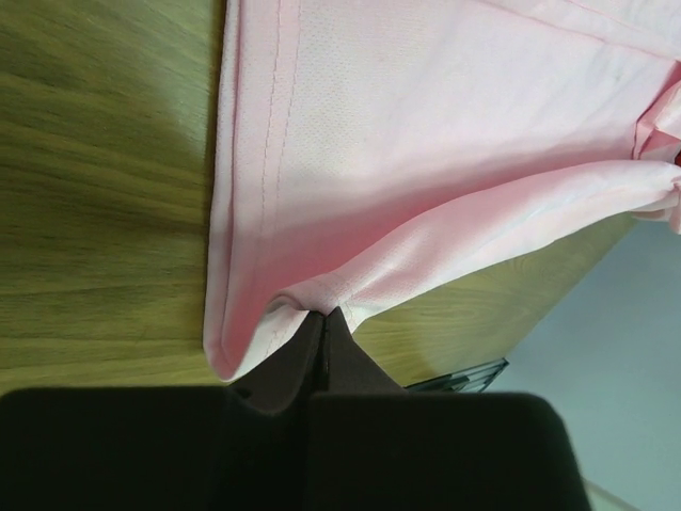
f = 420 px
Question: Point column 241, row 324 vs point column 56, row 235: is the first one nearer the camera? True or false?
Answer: false

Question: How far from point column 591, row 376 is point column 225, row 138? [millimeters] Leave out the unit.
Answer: 827

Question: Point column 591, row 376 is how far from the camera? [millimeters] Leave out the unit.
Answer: 741

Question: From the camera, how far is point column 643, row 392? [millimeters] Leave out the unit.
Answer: 696

